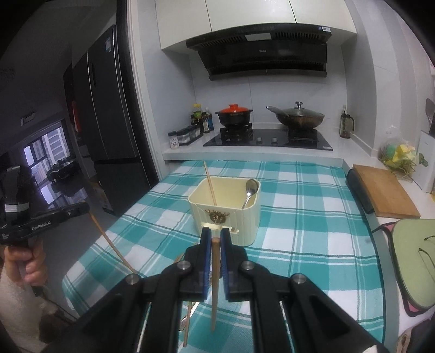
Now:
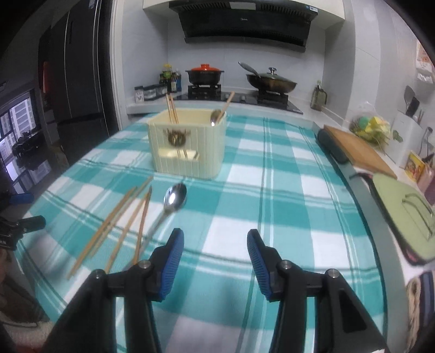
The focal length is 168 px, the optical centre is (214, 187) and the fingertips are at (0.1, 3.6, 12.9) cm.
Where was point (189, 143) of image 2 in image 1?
[228, 221]
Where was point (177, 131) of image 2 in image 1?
[217, 212]
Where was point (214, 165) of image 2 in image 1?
[252, 232]
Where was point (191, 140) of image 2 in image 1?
[230, 219]
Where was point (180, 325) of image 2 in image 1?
out of view
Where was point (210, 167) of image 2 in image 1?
[247, 236]
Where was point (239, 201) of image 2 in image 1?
[272, 268]
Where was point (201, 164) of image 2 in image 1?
[239, 236]
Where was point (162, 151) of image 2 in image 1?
[205, 225]
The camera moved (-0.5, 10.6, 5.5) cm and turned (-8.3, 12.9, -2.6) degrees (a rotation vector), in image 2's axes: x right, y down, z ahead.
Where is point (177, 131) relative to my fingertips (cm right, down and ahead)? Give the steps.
In image 1: (217, 212)
Lens distortion: too large to triangulate
Estimated depth ≈ 29.8 cm
Right of the camera ≈ -6.9 cm
Down from the camera ≈ -10.7 cm
From the fingertips = (right, down, depth) - fingertips = (-6.9, -10.7, 29.8) - (0.1, 3.6, 12.9) = (-7.0, -14.3, 16.9) cm
Between the fingers? no
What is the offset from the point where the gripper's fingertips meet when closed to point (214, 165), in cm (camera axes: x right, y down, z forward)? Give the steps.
In image 1: (252, 232)
Lens distortion: too large to triangulate
Estimated depth ≈ 34.8 cm
Right of the camera ≈ 0.1 cm
Down from the camera ≈ -4.7 cm
From the fingertips = (right, down, depth) - fingertips = (0.1, -4.7, 34.8) - (0.1, 3.6, 12.9) = (0.0, -8.3, 21.9) cm
Between the fingers? no
